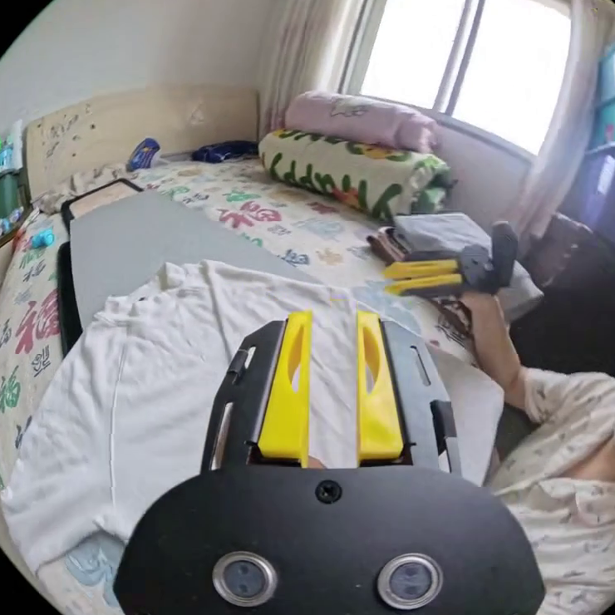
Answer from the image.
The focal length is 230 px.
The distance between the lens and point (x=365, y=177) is 44.2 in.
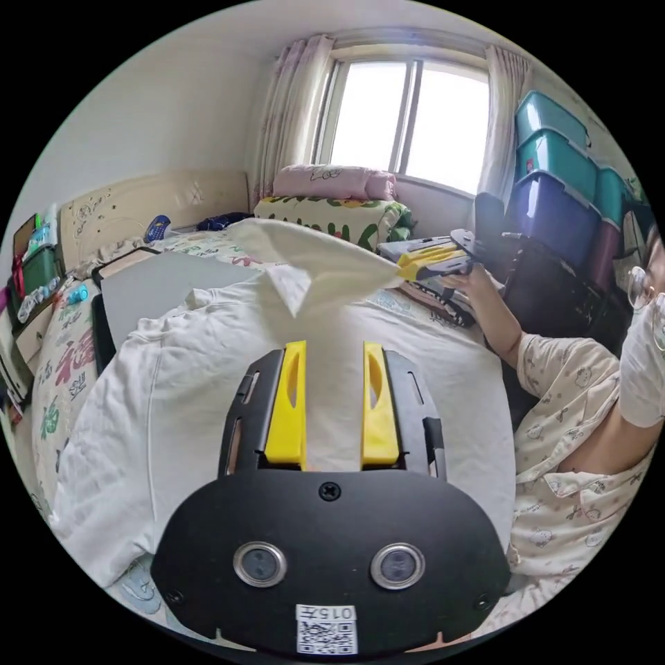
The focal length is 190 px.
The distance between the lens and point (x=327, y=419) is 11.8 in.
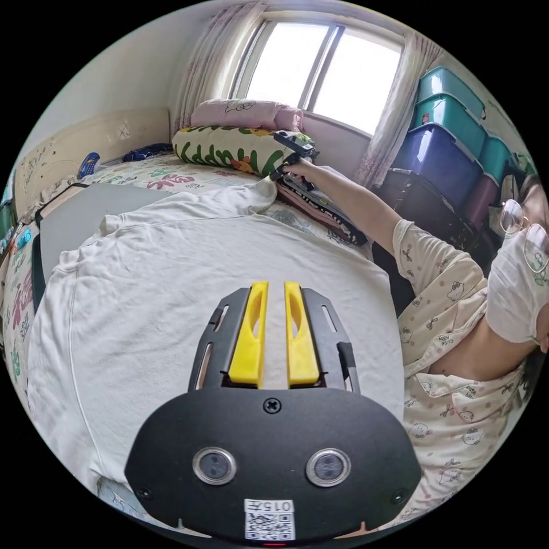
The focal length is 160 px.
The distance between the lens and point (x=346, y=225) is 25.2 in.
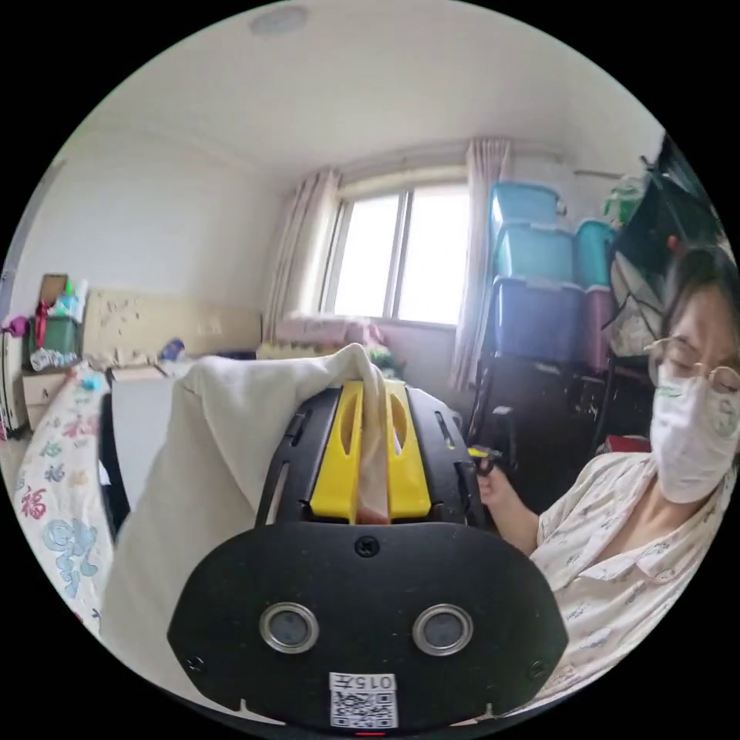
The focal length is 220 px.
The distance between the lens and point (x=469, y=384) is 67.3 in.
